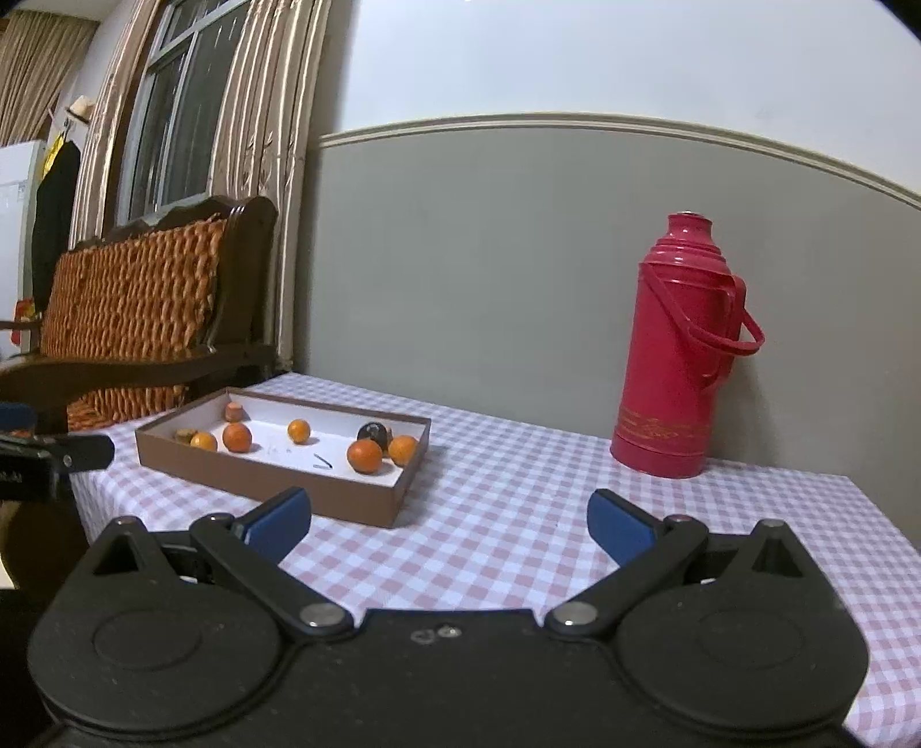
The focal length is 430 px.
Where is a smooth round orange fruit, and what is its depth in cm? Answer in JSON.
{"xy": [366, 455], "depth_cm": 48.4}
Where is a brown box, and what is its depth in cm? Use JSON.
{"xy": [331, 492], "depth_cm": 38.4}
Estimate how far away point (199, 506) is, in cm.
36.8
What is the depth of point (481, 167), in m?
0.73
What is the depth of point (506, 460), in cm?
57.6
